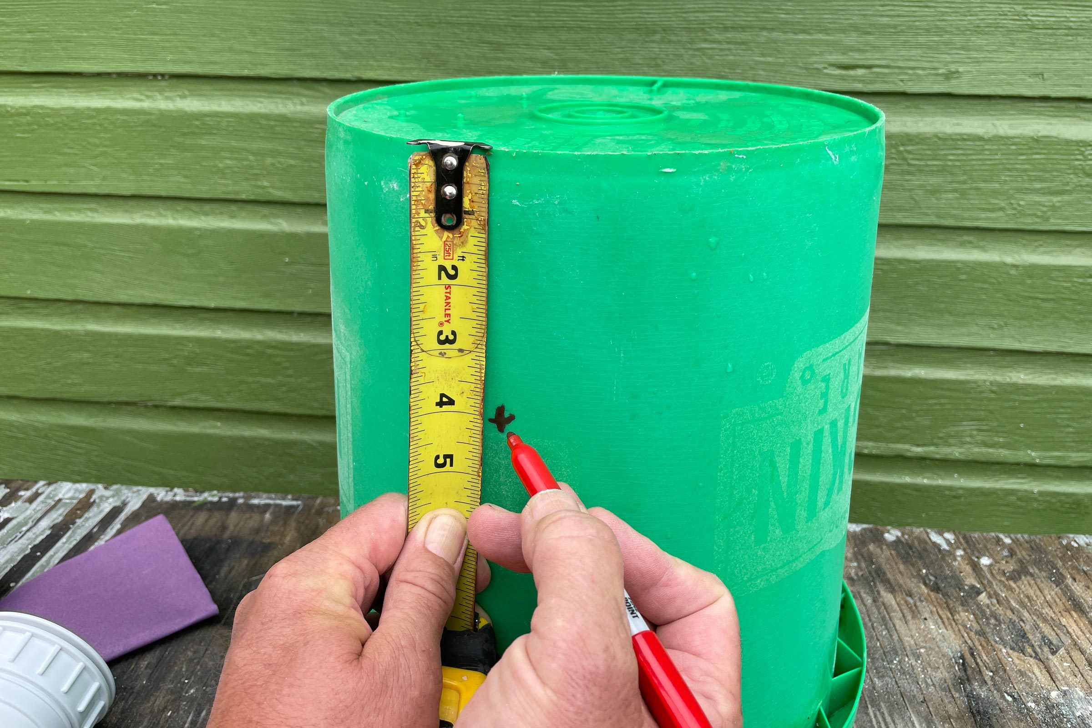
Could you estimate how far the metal hook end of tape measure at (449, 177) is from the camera? No need to be exact. I'd say 437 millimetres.
i need the depth for the yellow tape measure at (446, 340)
No need to be exact. 460 millimetres, roughly.
What's the camera depth reading for point (802, 183)? No need to be exact. 446 millimetres.
Is point (814, 432) less than 900 millimetres away from where the picture was taken? Reply YES or NO. YES
Range to point (609, 334)? No need to be exact. That's 447 millimetres.
Tell me how far into the scene point (521, 303) sits, measured from the camera. No need to be exact. Approximately 450 millimetres.
How far from point (609, 334) is the metal hook end of tape measure at (449, 177)? No need to be exact. They're about 88 millimetres apart.
How far do you reckon the yellow tape measure at (446, 340) is from point (521, 303)? No need to be exact. Around 36 millimetres.
